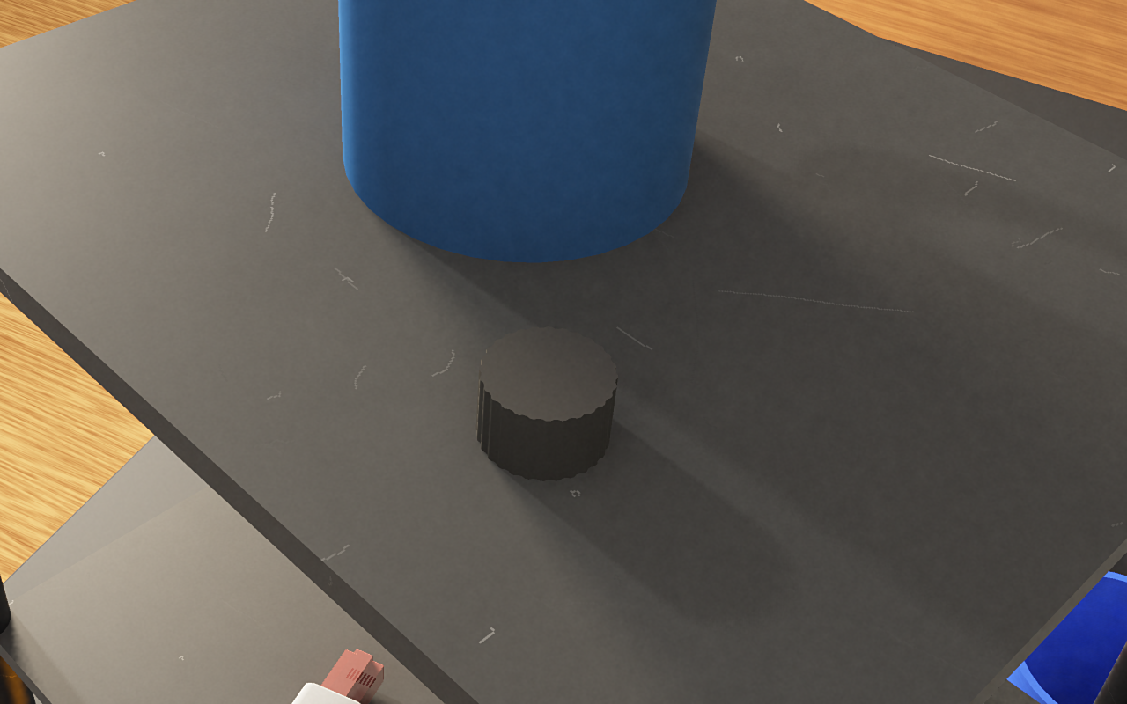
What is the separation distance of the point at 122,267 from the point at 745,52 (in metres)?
0.15

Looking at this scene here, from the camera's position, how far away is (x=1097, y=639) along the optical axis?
557mm

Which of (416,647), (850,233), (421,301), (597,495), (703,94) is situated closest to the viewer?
(416,647)

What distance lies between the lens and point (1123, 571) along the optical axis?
2.249ft

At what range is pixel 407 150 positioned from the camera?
0.887 feet

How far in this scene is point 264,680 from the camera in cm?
40.2

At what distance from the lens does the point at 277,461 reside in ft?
0.78

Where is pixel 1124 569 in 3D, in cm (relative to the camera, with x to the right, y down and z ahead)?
(25.9, 10.1, 68.6)

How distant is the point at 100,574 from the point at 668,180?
0.746ft

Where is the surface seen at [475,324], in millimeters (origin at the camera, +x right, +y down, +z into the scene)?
(-16, -5, 265)

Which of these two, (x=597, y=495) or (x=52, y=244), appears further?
(x=52, y=244)

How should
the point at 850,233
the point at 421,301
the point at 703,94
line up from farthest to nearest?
1. the point at 703,94
2. the point at 850,233
3. the point at 421,301

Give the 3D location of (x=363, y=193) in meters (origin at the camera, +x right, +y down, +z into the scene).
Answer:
(-0.039, -0.031, 0.288)

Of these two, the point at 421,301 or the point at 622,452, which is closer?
the point at 622,452

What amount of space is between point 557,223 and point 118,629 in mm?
208

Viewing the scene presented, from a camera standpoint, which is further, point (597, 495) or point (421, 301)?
point (421, 301)

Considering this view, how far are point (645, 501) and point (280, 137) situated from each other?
0.390ft

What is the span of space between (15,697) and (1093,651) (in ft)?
1.25

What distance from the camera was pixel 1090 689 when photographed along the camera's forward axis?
1.870 feet

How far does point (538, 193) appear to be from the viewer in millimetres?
269

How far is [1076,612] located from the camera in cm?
55.1

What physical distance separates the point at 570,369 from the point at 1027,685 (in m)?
0.33

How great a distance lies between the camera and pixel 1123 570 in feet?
2.25
